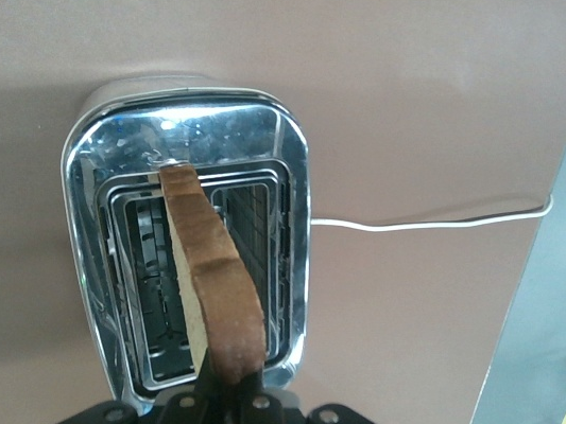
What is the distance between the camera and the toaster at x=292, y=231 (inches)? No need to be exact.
11
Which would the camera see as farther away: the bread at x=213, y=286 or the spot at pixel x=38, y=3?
spot at pixel x=38, y=3
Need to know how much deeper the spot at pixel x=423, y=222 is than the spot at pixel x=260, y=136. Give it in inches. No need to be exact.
13
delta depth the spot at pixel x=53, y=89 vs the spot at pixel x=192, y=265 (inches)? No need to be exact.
8
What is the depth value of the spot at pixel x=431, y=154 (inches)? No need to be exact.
21
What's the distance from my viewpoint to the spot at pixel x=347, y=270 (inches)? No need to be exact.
22
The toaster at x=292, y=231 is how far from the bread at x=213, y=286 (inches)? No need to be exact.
6
